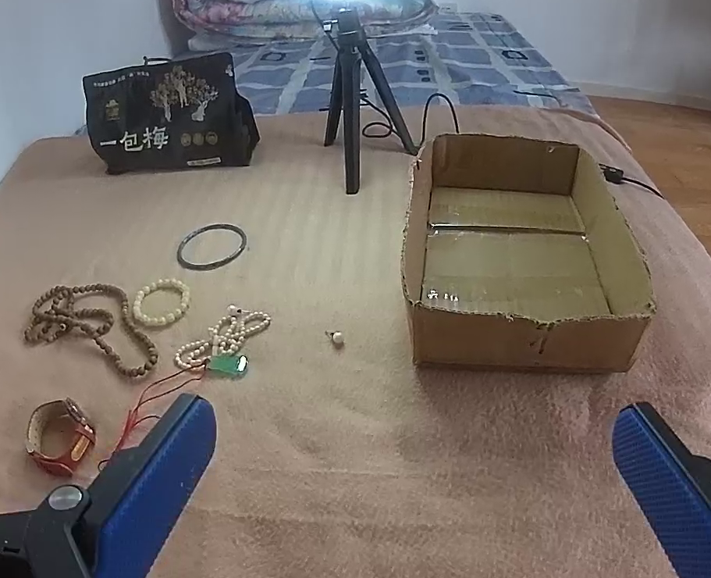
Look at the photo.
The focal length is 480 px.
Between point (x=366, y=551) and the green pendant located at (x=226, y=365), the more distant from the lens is the green pendant located at (x=226, y=365).
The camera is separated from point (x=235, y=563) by 0.24 m.
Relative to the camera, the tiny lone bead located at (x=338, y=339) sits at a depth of 0.36 m.
